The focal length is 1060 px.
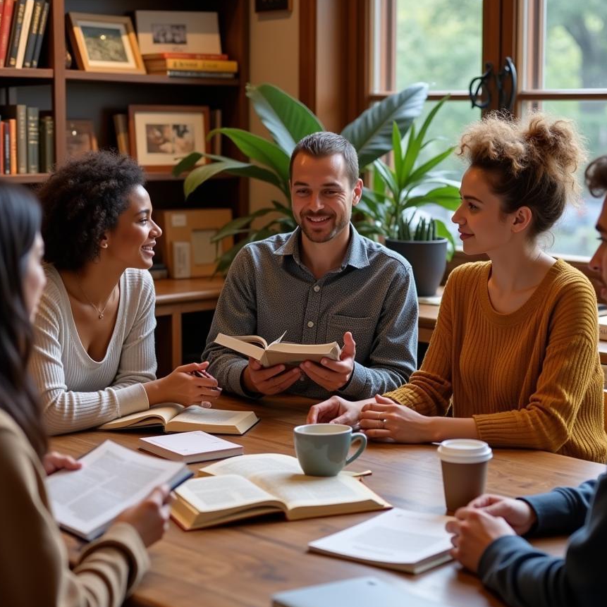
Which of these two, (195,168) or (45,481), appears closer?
(45,481)

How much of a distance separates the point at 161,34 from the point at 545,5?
1.55 metres

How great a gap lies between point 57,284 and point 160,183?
2128 mm

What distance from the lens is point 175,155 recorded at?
14.2ft

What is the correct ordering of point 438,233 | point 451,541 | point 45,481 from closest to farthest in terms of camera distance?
point 45,481 < point 451,541 < point 438,233

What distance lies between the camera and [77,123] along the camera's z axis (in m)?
4.08

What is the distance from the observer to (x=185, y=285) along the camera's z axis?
4.10 metres

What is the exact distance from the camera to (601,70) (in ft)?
11.5

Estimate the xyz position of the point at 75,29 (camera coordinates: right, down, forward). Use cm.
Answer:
(-85, -102, 394)

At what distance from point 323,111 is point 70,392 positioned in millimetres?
2269

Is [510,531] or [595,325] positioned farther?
[595,325]

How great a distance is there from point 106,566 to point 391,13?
10.6 feet

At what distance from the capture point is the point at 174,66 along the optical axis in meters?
4.16

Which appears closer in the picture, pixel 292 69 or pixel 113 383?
pixel 113 383

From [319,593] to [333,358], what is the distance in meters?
1.00

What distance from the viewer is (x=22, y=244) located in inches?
50.6

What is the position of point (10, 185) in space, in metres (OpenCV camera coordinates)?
(-0.36, -0.15, 1.31)

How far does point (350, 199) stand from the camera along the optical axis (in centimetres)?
279

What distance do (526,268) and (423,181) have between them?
1489 millimetres

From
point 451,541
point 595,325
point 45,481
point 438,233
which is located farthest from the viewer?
point 438,233

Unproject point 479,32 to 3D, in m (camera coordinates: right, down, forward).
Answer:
(0.64, -0.98, 3.83)

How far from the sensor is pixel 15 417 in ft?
4.16

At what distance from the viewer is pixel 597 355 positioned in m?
2.13
